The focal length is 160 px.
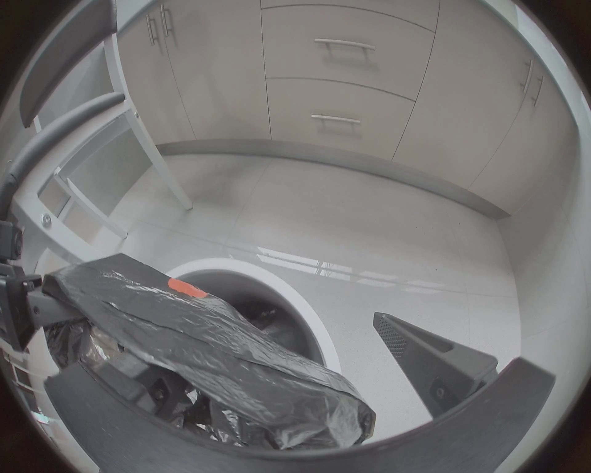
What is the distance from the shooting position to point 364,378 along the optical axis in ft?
0.875

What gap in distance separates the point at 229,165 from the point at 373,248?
680 mm

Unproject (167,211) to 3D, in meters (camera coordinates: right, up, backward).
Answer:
(-0.516, 0.103, -0.526)

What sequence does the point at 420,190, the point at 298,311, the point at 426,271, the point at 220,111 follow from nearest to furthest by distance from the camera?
the point at 298,311, the point at 426,271, the point at 220,111, the point at 420,190

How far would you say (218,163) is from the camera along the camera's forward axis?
26.52 inches

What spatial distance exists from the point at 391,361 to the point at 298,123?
2.427 feet

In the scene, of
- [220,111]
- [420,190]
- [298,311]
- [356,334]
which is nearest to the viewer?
[298,311]

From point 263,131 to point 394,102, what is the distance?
0.452m

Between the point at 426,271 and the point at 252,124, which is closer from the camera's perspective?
the point at 426,271

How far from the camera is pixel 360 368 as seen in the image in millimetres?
280

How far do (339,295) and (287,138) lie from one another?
54.9cm

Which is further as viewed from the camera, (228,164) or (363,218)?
(228,164)

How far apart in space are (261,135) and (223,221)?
14.14 inches

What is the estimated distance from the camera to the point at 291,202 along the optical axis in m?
0.534

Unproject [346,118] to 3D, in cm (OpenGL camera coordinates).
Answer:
(15.9, 37.3, -41.8)

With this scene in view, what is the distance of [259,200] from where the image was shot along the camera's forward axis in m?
0.539

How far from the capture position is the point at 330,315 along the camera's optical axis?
35.0cm

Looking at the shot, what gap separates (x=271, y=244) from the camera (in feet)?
1.470

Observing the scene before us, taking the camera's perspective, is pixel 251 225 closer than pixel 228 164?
Yes

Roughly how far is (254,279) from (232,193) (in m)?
0.503

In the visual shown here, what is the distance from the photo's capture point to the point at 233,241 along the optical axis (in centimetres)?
45.4

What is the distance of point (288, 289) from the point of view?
13.8cm

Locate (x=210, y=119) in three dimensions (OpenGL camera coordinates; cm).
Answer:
(-34.7, 47.3, -50.6)
